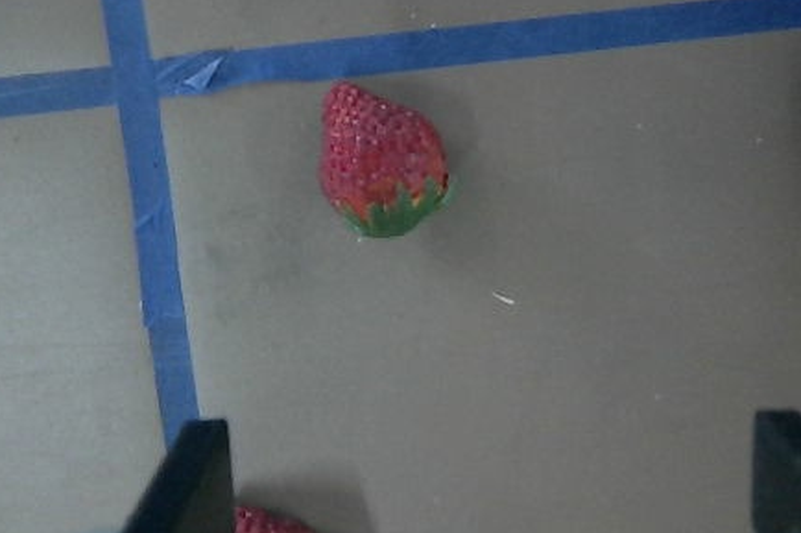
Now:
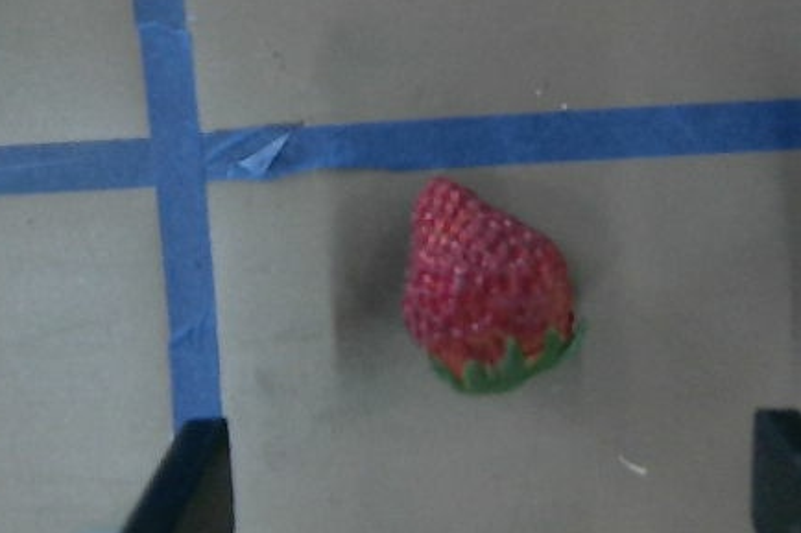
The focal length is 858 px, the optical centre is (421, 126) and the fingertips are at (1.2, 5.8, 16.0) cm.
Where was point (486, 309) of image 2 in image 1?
[381, 163]
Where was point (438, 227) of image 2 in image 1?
[342, 112]
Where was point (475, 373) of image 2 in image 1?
[376, 212]
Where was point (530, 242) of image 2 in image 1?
[411, 117]
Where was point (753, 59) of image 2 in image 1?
out of view
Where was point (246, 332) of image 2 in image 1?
[196, 215]
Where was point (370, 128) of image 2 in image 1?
[285, 49]
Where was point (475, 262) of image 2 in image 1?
[371, 131]
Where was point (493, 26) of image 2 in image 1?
out of view
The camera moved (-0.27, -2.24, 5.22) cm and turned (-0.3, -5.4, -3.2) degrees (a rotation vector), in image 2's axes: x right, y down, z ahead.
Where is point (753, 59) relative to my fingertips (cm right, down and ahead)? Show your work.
Match in image 1: out of view, so can't triangulate
Estimated depth ≈ 16.4 cm
Right of the camera = (x − centre x) × depth ÷ focal length = (753 − 421) × 16.4 ÷ 858 = 6.3 cm
Down from the camera = (y − centre y) × depth ÷ focal length = (59 − 126) × 16.4 ÷ 858 = -1.3 cm
From the fingertips = (right, down, depth) − fingertips = (6.3, -1.3, 16.4) − (1.2, 5.8, 16.0) = (5.1, -7.1, 0.4) cm
If I closed now, would that point be between the fingertips? no
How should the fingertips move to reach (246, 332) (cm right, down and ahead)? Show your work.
Match in image 1: (196, 215)
Lens distortion: small
Without the rotation = (196, 215) rotated by (0.3, 5.4, 3.2) degrees = (276, 199)
Parallax in y = 199 − 332 = -133 px
Pixels from centre = 199 − 126 = 73 px
Depth = (focal length × move down − pixels from centre × move ahead) ÷ parallax = (858 × (-2.24) − 73 × 5.22) ÷ (-133) = (-1921.92 − 381.06) ÷ (-133) = -2302.98 ÷ (-133) = 17.3 cm
Right of the camera = (x − centre x) × depth ÷ focal length = (246 − 421) × 17.3 ÷ 858 = -3.5 cm
Down from the camera = (y − centre y) × depth ÷ focal length = (332 − 126) × 17.3 ÷ 858 = 4.2 cm
From the fingertips = (right, down, depth) − fingertips = (-3.5, 4.2, 17.3) − (1.2, 5.8, 16.0) = (-4.7, -1.6, 1.3) cm
If I closed now, would that point be between the fingertips? maybe
